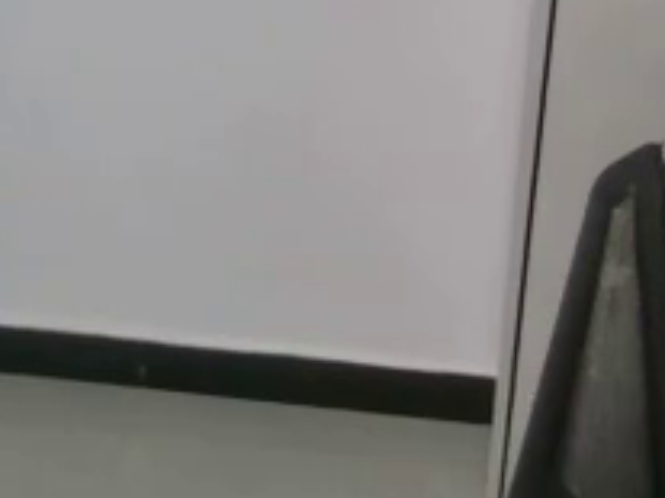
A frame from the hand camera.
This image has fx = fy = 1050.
### Please tell me whether the spot at pixel column 563, row 53 or the spot at pixel column 130, row 496 is farther from the camera.
1: the spot at pixel column 130, row 496
2: the spot at pixel column 563, row 53
1

### the spot at pixel column 650, row 30 vs the spot at pixel column 210, row 496, which is further away
1: the spot at pixel column 650, row 30
2: the spot at pixel column 210, row 496
2

### Give me the range from the camera to the spot at pixel column 14, row 438.
1: 107.8 cm
2: 402.1 cm
3: 208.2 cm
4: 776.4 cm
1

### At what distance from the camera does the spot at pixel column 297, row 65 appear?
1: 83.2 cm
2: 41.2 cm
1

